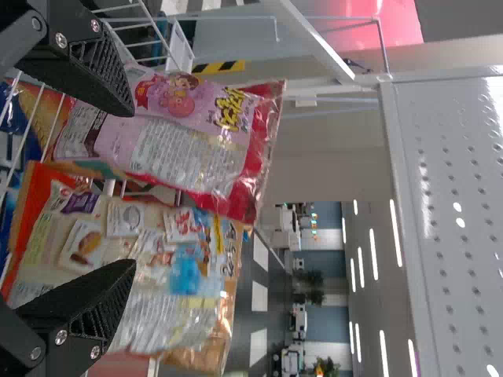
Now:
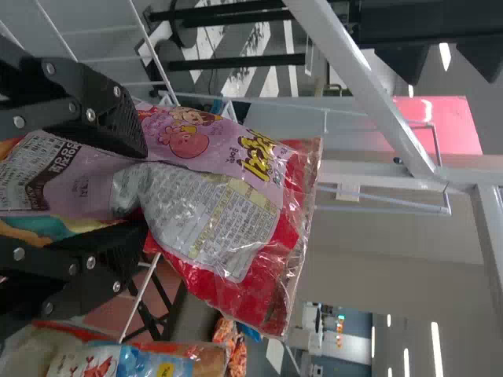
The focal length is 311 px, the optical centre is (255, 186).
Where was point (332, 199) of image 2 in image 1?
[293, 107]
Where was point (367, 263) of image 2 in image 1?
[329, 160]
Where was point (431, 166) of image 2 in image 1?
[352, 75]
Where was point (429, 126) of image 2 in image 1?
[374, 22]
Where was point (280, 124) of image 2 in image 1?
[232, 39]
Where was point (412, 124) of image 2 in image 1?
[359, 22]
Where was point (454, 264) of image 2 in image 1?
hidden
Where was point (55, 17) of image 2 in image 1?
out of view
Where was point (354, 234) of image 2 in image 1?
[315, 136]
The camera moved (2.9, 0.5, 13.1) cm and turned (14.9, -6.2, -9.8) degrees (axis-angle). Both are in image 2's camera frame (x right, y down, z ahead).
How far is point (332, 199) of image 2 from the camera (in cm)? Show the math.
Match in image 1: (293, 107)
Lens distortion: small
With the camera's turn undone = (293, 107) rotated by (-14.9, 6.2, 9.8) degrees = (332, 199)
Disparity in x = 332 - 332 = 0 px, too small to triangulate
Depth ~ 149.8 cm
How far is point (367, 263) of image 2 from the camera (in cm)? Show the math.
Match in image 1: (329, 160)
Lens distortion: small
With the camera's turn undone = (329, 160) rotated by (-14.9, 6.2, 9.8) degrees = (364, 258)
Disparity in y = 258 - 263 = -5 px, too small to triangulate
Depth ~ 147.1 cm
